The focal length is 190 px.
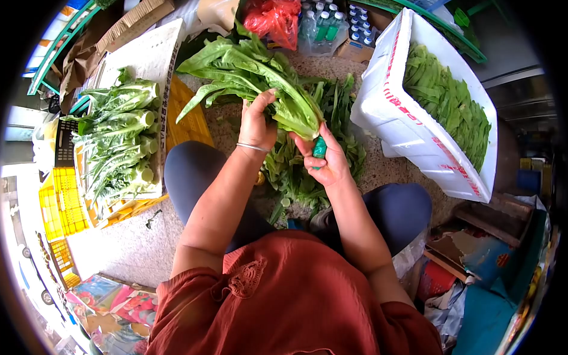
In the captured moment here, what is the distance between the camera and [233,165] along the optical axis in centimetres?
28.5

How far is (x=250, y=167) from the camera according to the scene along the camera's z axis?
295 millimetres

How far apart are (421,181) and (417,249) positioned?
13.87 inches

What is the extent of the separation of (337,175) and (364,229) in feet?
0.37

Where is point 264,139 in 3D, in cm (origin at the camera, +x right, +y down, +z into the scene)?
(-3.2, -6.4, 30.3)

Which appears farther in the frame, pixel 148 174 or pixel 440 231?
pixel 440 231

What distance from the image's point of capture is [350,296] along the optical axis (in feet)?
0.59

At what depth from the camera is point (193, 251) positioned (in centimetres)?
24.2

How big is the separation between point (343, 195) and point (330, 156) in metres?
0.08

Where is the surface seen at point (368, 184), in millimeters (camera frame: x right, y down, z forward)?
(376, 28, 764)

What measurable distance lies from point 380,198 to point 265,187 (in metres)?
0.45

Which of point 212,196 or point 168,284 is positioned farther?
point 212,196

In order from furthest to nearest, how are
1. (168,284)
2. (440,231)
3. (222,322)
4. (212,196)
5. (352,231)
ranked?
(440,231), (352,231), (212,196), (168,284), (222,322)

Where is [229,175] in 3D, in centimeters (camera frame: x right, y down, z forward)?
(-8.6, -0.3, 28.3)

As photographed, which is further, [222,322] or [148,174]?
[148,174]

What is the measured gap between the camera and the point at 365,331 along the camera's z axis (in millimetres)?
128

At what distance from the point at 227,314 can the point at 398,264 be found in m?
0.82

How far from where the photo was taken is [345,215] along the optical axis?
33.1 cm

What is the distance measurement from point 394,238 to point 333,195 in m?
0.16

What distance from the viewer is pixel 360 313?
15.2cm

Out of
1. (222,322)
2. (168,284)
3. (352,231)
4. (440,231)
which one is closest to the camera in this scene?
(222,322)

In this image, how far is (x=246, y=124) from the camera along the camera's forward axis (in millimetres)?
277

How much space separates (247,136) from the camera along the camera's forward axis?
0.934 feet
